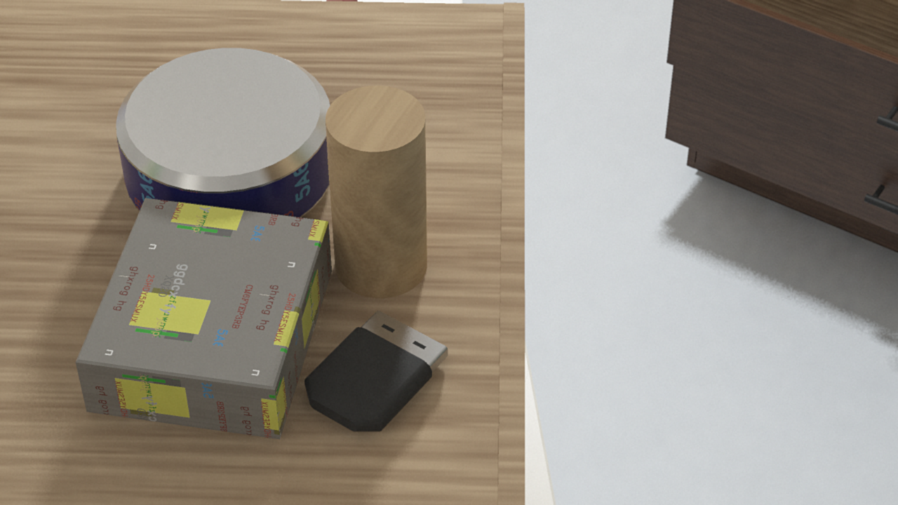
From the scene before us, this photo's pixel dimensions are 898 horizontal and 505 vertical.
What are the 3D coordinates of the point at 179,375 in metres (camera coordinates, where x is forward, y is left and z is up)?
(0.633, 0.094, -0.043)

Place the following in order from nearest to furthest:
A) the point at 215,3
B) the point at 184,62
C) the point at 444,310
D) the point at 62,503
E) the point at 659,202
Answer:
the point at 62,503 → the point at 444,310 → the point at 184,62 → the point at 215,3 → the point at 659,202

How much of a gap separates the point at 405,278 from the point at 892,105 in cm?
168.7

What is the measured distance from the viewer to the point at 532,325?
2.539 m

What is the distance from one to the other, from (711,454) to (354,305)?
5.730 feet

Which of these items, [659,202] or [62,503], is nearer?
[62,503]

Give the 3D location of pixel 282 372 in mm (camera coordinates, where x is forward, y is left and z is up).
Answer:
(637, 58, -42)

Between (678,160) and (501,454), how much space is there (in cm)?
216.8

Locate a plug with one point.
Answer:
(373, 374)

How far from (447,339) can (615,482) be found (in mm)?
1702

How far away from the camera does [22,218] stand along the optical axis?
72.7cm

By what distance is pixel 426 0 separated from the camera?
1.561 meters

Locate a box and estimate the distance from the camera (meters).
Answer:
[207,318], 0.650 meters

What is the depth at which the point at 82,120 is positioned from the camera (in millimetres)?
768

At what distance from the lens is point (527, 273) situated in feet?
8.563

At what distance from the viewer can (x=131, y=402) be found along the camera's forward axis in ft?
2.127

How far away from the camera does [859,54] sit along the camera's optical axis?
224.8 cm

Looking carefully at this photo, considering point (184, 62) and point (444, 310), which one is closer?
point (444, 310)

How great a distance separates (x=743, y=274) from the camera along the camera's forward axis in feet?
8.556
